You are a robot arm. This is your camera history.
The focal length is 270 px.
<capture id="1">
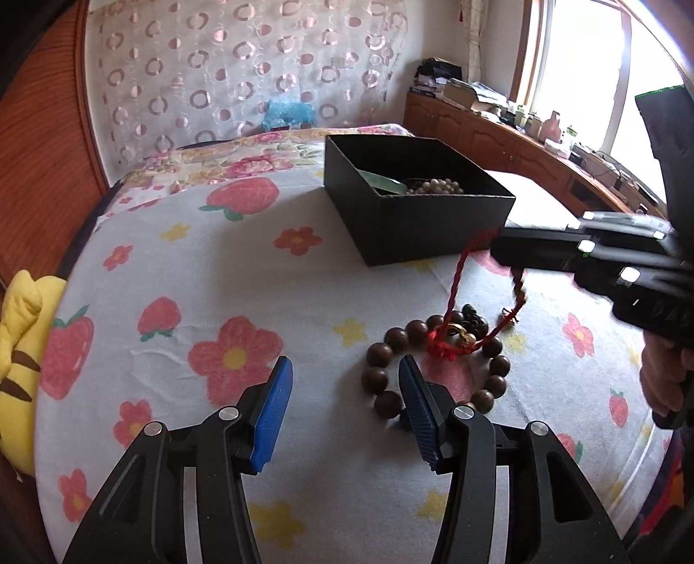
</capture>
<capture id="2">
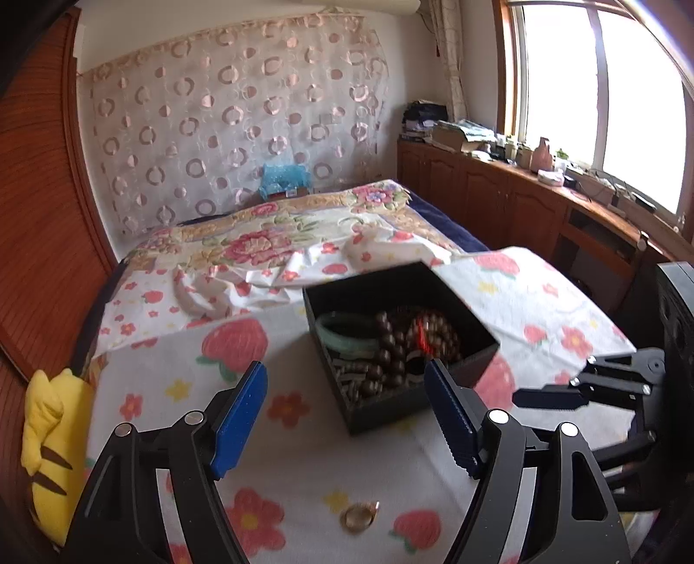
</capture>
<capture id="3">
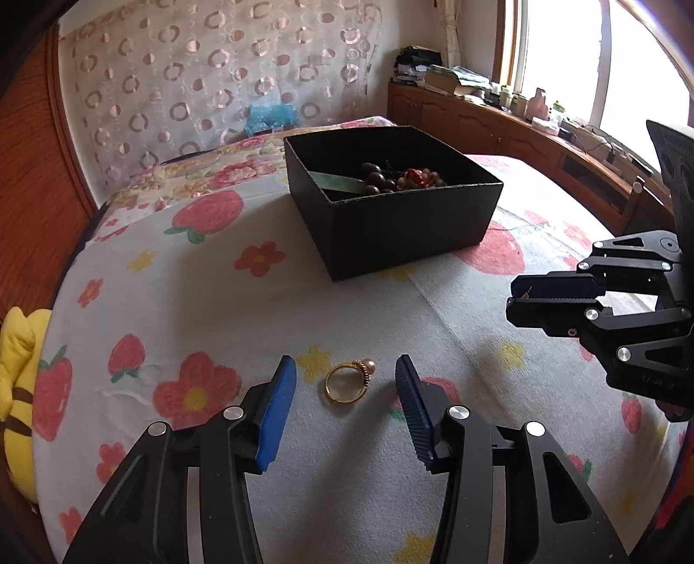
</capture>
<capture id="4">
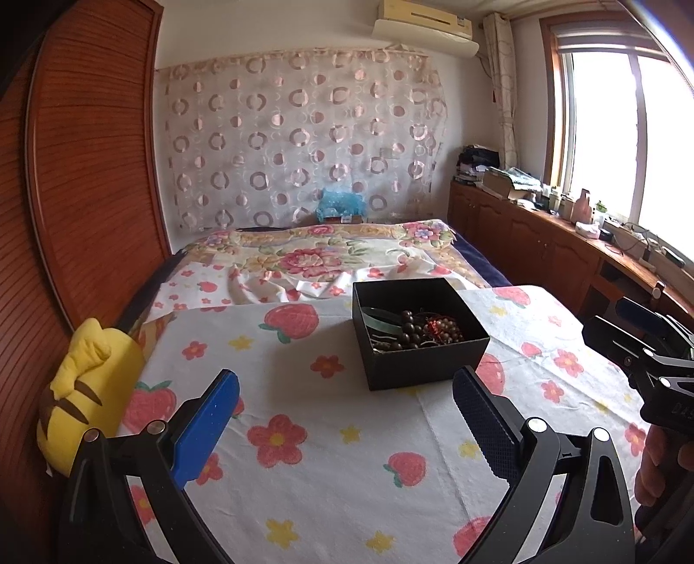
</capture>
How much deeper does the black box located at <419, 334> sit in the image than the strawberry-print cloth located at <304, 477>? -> Roughly 11.6 cm
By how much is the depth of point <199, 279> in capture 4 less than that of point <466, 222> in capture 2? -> 68.4 cm
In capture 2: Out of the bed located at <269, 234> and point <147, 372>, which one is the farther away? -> The bed located at <269, 234>
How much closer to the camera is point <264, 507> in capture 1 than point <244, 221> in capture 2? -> 108.6 cm
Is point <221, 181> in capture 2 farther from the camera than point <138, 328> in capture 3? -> Yes
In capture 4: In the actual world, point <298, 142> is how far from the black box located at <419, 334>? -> Roughly 194.2 cm
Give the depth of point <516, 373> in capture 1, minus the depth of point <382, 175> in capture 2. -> -196.2 cm
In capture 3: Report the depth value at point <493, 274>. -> Roughly 17.3 cm
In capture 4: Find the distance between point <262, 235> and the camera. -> Roughly 135.6 cm
